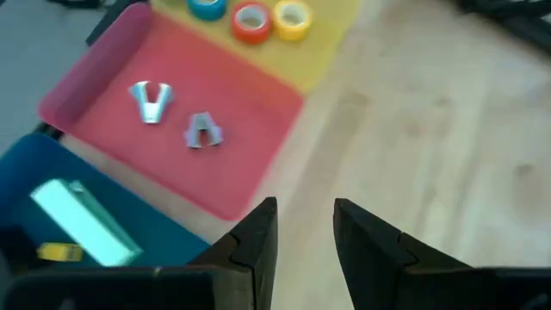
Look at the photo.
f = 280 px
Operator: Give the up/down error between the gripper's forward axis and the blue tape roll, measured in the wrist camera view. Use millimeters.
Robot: 120 up
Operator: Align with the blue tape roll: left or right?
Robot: left
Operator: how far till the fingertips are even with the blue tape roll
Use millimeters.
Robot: 376
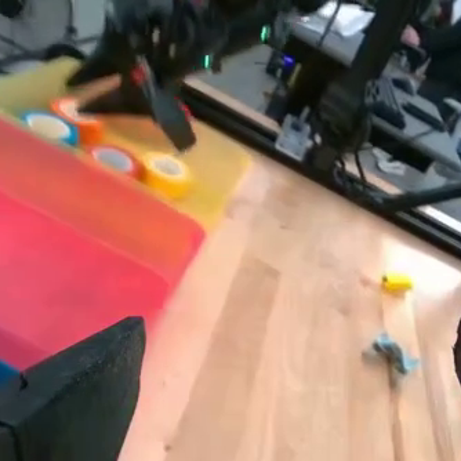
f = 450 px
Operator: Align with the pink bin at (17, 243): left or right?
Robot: left
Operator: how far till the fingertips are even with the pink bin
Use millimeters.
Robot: 262
